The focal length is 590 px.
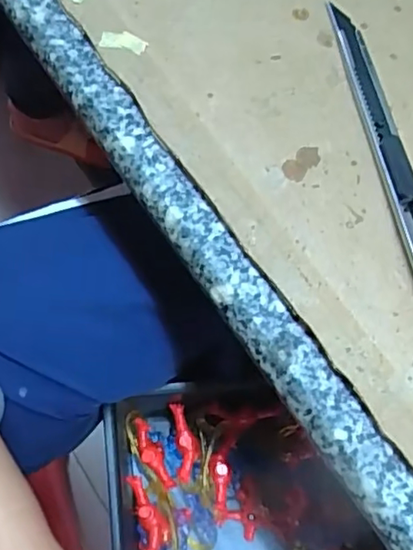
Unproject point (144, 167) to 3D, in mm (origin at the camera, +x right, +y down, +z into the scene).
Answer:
(-25, -44, 236)

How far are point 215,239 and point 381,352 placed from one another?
73 mm

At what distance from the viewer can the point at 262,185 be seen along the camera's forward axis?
22.5cm

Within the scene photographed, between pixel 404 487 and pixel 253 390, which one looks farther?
pixel 253 390

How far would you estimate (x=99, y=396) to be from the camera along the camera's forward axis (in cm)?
32.9

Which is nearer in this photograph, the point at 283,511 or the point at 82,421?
the point at 82,421

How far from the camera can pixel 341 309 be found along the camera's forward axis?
0.686ft

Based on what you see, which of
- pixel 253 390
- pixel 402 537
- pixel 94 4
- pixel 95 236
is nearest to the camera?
pixel 402 537

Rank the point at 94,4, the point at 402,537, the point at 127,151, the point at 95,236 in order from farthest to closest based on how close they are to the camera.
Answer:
1. the point at 95,236
2. the point at 94,4
3. the point at 127,151
4. the point at 402,537

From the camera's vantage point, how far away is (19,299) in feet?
1.060

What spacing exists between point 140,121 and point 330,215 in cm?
8.8

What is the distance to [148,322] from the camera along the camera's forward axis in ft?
1.031

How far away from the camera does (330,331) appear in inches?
8.09

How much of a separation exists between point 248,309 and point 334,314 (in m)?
0.031

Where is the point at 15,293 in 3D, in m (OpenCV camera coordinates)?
(-0.106, 0.010, 0.327)

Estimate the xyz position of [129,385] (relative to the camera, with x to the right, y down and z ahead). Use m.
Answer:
(-0.043, 0.062, 0.328)

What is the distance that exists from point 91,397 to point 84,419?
24 mm

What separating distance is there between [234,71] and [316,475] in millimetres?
280

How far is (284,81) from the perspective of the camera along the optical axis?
24.2 centimetres

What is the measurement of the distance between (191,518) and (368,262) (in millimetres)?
259

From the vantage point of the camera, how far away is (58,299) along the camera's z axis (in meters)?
0.318

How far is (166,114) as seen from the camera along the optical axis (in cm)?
23.8

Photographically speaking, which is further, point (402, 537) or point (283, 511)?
point (283, 511)
